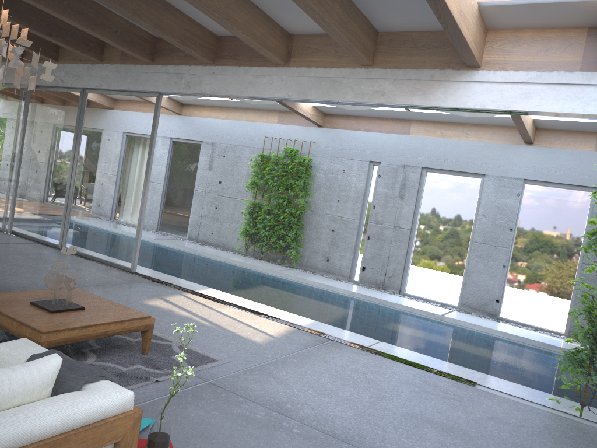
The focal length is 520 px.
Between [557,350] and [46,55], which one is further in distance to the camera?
[46,55]

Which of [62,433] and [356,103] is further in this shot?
[356,103]

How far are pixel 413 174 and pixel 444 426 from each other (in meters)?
6.51

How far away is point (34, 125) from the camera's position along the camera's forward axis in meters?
9.37

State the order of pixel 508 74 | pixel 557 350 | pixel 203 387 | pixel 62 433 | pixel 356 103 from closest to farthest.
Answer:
pixel 62 433
pixel 203 387
pixel 508 74
pixel 356 103
pixel 557 350

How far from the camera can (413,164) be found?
32.6 ft

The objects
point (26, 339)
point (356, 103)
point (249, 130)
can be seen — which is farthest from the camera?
point (249, 130)

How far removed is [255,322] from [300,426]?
2.65m

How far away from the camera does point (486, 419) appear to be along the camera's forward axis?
4.31 m

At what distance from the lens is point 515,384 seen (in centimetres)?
545

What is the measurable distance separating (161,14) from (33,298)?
3600 mm

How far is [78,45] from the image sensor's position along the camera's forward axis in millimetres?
7809

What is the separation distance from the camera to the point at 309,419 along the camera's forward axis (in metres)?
3.75

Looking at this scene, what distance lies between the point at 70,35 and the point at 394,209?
631cm

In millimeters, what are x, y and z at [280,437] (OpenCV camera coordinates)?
(-121, 1399, 3395)

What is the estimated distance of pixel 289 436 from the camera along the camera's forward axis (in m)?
3.43

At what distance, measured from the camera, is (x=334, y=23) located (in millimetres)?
4927

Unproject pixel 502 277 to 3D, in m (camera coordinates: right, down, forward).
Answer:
(3.56, 0.94, 9.00)

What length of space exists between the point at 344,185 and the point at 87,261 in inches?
203

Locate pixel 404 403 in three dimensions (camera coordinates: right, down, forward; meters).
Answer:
(0.90, 1.52, 4.36)

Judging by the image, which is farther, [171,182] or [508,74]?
[171,182]

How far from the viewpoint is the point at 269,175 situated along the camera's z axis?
37.3 feet

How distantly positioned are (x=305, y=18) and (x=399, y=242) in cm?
532
